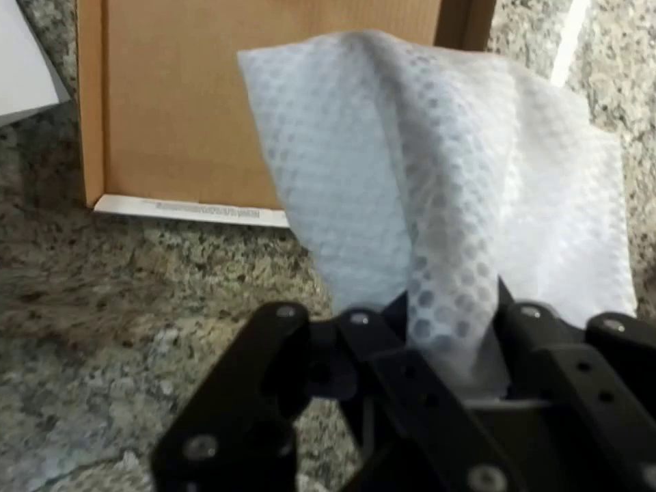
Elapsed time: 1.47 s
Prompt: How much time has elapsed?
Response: 1.47 s

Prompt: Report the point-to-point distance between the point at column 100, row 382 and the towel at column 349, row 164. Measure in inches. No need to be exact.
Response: 13

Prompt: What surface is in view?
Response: A speckled stone countertop.

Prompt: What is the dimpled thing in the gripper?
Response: It is a sheet of thin, textured material, like a paper towel or wipe.

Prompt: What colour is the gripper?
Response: Black.

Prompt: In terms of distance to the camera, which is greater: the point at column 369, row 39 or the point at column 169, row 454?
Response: point at column 369, row 39

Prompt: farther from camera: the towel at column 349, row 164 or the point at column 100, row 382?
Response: point at column 100, row 382

